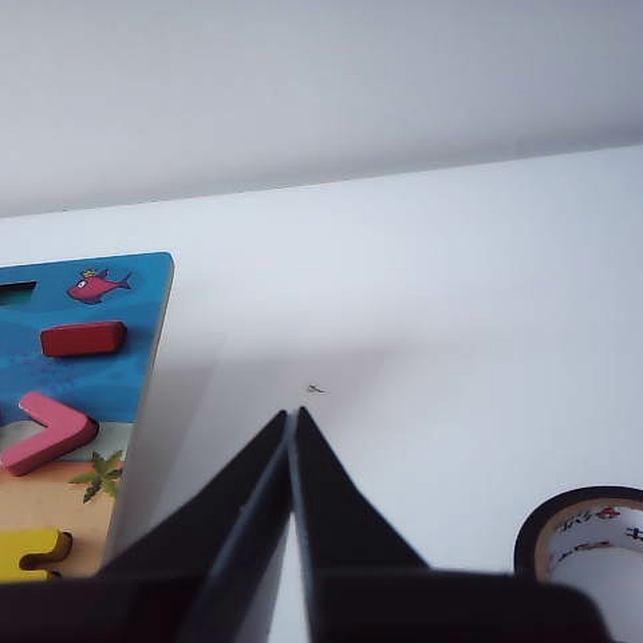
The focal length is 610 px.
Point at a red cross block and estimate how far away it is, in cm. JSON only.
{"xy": [93, 338], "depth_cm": 25.9}
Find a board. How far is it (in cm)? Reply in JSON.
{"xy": [23, 362], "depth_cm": 26.5}
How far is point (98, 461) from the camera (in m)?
0.23
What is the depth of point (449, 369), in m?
0.30
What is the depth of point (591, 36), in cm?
48.4
